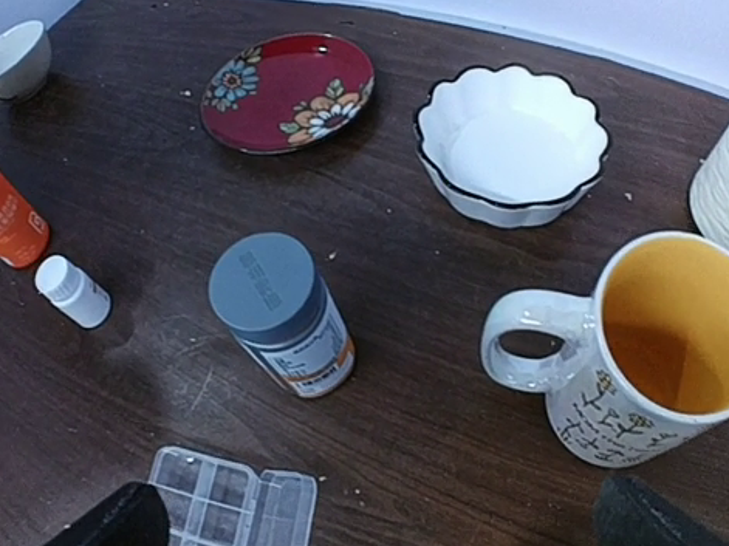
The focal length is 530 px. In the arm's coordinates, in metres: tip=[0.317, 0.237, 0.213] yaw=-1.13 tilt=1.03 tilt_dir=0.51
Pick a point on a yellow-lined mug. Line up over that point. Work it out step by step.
Yellow-lined mug: at (666, 353)
Where the gripper would land: (422, 544)
Error right in the image ≈ 0.148 m
Error up in the image ≈ 0.089 m
Image right, in the arm's axes = (cos(yaw), sin(yaw)) = (cos(-1.13), sin(-1.13)) = (0.427, -0.904)
Image up, in the arm's axes = (-sin(yaw), cos(yaw)) = (0.904, 0.427)
Move = error right × image right + error up × image up = 0.148 × (0.427, -0.904) + 0.089 × (0.904, 0.427) = (0.144, -0.096) m
Target = tip + move = (0.317, 0.237) + (0.144, -0.096) = (0.461, 0.141) m
Distance to move = √(0.144² + (-0.096)²) = 0.173 m
Lined up before moving (within 0.02 m)? 0.173 ≥ 0.02, so no
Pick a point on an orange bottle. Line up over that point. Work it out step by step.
Orange bottle: at (2, 218)
Where the gripper would land: (422, 544)
Error right in the image ≈ -0.317 m
Error up in the image ≈ 0.207 m
Image right, in the arm's axes = (cos(yaw), sin(yaw)) = (cos(-1.13), sin(-1.13)) = (0.427, -0.904)
Image up, in the arm's axes = (-sin(yaw), cos(yaw)) = (0.904, 0.427)
Move = error right × image right + error up × image up = -0.317 × (0.427, -0.904) + 0.207 × (0.904, 0.427) = (0.052, 0.375) m
Target = tip + move = (0.317, 0.237) + (0.052, 0.375) = (0.369, 0.612) m
Distance to move = √(0.052² + 0.375²) = 0.379 m
Lined up before moving (within 0.02 m)? 0.379 ≥ 0.02, so no
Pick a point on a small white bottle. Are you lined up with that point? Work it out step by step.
Small white bottle: at (64, 283)
Where the gripper would land: (422, 544)
Error right in the image ≈ -0.229 m
Error up in the image ≈ 0.147 m
Image right, in the arm's axes = (cos(yaw), sin(yaw)) = (cos(-1.13), sin(-1.13)) = (0.427, -0.904)
Image up, in the arm's axes = (-sin(yaw), cos(yaw)) = (0.904, 0.427)
Move = error right × image right + error up × image up = -0.229 × (0.427, -0.904) + 0.147 × (0.904, 0.427) = (0.035, 0.270) m
Target = tip + move = (0.317, 0.237) + (0.035, 0.270) = (0.352, 0.507) m
Distance to move = √(0.035² + 0.270²) = 0.272 m
Lined up (within 0.02 m)? 0.272 ≥ 0.02, so no
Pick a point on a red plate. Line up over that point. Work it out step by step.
Red plate: at (291, 90)
Where the gripper would land: (422, 544)
Error right in the image ≈ -0.096 m
Error up in the image ≈ 0.362 m
Image right, in the arm's axes = (cos(yaw), sin(yaw)) = (cos(-1.13), sin(-1.13)) = (0.427, -0.904)
Image up, in the arm's axes = (-sin(yaw), cos(yaw)) = (0.904, 0.427)
Move = error right × image right + error up × image up = -0.096 × (0.427, -0.904) + 0.362 × (0.904, 0.427) = (0.286, 0.241) m
Target = tip + move = (0.317, 0.237) + (0.286, 0.241) = (0.603, 0.478) m
Distance to move = √(0.286² + 0.241²) = 0.374 m
Lined up before moving (within 0.02 m)? 0.374 ≥ 0.02, so no
